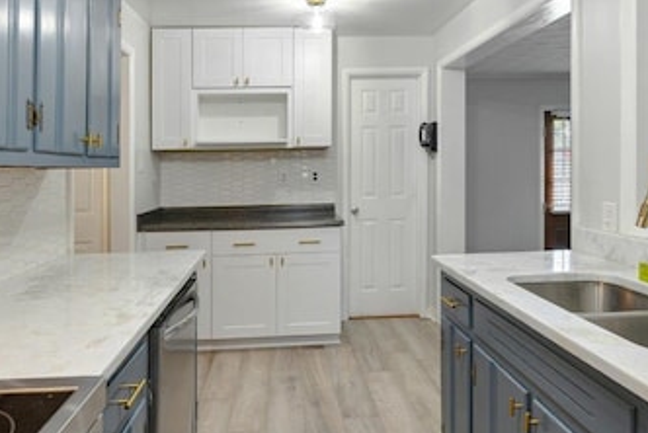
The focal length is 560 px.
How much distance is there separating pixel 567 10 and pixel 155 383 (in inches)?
105

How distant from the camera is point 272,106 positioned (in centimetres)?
472

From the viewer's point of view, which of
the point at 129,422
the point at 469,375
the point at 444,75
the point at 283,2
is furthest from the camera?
the point at 444,75

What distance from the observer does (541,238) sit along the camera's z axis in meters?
6.41

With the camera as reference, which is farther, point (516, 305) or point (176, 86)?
point (176, 86)

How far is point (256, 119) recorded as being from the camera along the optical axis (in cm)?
471

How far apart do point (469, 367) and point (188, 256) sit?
132 cm

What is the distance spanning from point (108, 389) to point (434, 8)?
365cm

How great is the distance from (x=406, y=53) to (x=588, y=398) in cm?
409

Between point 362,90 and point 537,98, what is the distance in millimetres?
2485

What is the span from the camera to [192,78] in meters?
4.41

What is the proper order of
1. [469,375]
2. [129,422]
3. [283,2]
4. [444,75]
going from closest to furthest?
[129,422]
[469,375]
[283,2]
[444,75]

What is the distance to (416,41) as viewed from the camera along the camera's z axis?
4871 millimetres

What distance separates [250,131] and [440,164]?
1600 millimetres

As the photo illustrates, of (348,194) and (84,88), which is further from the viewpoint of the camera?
(348,194)

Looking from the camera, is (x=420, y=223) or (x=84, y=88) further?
(x=420, y=223)

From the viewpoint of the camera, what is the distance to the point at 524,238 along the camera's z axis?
6.36 m

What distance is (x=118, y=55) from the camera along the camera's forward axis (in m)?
2.56

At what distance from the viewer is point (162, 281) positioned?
2019mm

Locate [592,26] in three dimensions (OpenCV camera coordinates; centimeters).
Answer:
(117, -83, 246)

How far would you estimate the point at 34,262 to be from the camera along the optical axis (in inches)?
90.2

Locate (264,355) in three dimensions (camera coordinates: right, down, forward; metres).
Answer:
(-0.43, 1.01, 4.12)

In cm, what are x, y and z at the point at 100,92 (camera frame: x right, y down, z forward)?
(-93, -52, 234)
